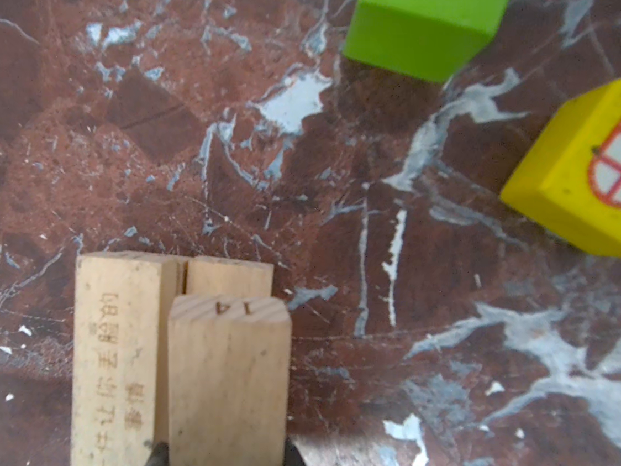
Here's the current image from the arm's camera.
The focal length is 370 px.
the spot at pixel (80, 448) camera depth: 0.090 m
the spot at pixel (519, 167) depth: 0.120 m
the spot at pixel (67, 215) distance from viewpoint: 0.116 m
